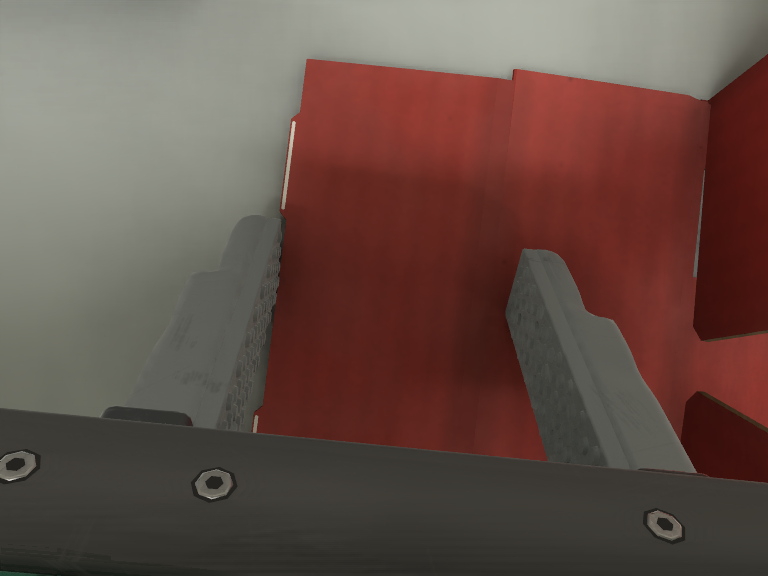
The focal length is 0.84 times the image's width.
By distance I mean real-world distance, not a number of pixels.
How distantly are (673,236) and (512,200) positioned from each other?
4.5 cm

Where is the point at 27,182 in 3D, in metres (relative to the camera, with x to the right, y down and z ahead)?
(-0.090, -0.027, 0.165)

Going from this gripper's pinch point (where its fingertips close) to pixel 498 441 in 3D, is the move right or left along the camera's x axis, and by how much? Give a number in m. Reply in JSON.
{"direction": "right", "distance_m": 0.027}

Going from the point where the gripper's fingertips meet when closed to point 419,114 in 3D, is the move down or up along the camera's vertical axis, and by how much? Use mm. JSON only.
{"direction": "up", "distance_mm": 40}

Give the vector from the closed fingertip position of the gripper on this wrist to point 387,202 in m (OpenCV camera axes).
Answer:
(-0.003, -0.017, 0.005)

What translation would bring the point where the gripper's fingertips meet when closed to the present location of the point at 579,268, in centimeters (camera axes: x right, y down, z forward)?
(4.9, 0.0, 0.9)

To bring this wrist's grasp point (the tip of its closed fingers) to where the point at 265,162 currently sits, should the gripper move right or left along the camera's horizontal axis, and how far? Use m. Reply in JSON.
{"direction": "left", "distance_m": 0.034}

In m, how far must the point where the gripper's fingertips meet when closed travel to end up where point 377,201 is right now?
0.02

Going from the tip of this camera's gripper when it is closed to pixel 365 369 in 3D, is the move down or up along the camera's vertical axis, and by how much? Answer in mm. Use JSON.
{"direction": "down", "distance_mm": 26}

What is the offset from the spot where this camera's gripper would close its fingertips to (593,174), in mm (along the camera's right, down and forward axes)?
(53, -25, 10)

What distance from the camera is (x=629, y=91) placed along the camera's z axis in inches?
6.93

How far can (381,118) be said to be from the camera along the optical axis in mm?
170

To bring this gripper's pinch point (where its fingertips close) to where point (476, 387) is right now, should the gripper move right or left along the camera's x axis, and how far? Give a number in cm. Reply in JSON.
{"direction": "right", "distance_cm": 2.1}

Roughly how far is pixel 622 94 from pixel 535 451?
98 millimetres

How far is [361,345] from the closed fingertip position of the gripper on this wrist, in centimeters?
2.2

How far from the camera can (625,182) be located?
0.17m

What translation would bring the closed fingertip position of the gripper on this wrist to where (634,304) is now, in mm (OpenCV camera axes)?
(64, 10, 10)

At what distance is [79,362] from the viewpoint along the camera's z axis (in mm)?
165

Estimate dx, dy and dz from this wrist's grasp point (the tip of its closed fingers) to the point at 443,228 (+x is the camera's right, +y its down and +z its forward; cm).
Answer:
(1.2, -1.0, 0.6)

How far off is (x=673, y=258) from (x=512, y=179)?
0.160ft
